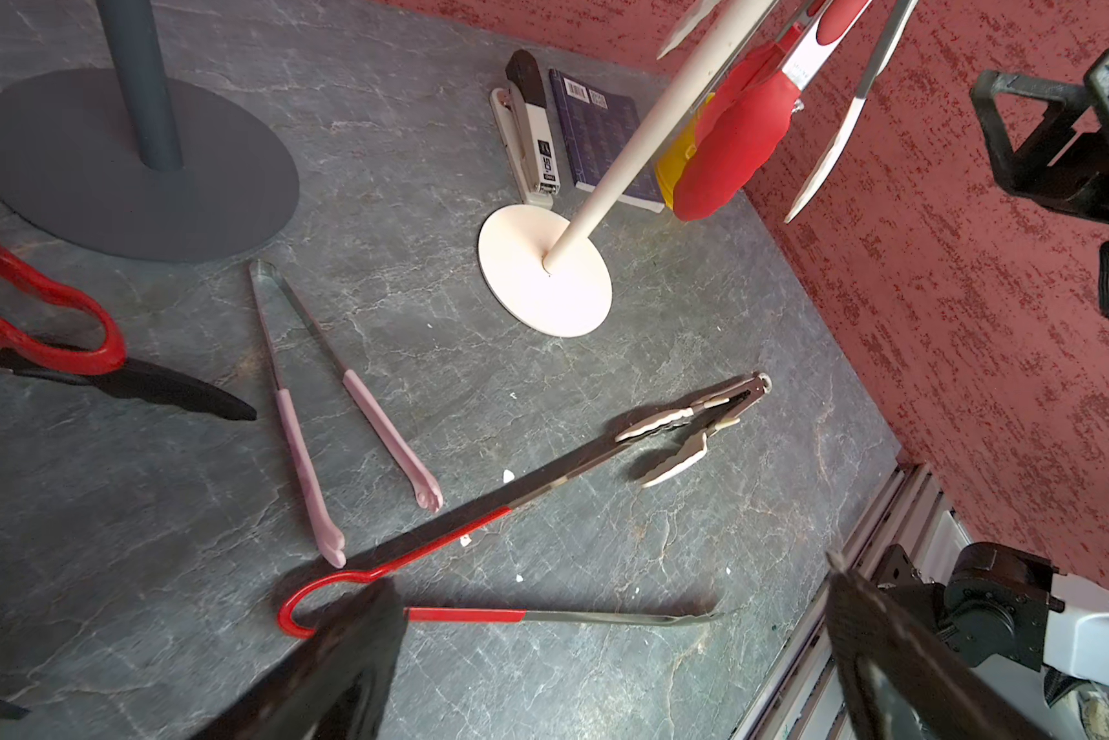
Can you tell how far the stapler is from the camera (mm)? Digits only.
443

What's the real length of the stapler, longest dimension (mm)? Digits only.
145

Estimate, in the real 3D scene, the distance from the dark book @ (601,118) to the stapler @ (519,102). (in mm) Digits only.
170

